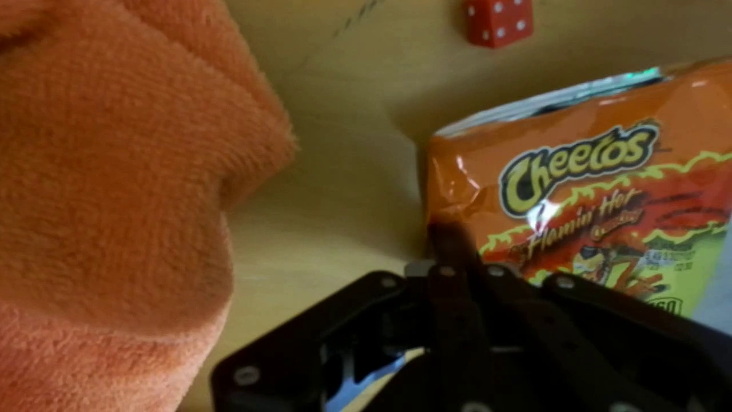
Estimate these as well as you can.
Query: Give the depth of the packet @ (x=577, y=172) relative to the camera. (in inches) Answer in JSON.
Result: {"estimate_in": 5.9}
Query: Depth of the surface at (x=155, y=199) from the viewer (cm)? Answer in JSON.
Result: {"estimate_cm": 8.8}
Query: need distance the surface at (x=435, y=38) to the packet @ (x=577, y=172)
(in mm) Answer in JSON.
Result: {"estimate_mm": 70}
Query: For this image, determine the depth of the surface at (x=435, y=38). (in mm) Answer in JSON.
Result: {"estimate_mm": 139}
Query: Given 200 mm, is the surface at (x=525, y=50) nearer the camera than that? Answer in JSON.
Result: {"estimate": true}
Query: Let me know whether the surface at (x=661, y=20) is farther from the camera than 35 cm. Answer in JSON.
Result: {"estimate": false}
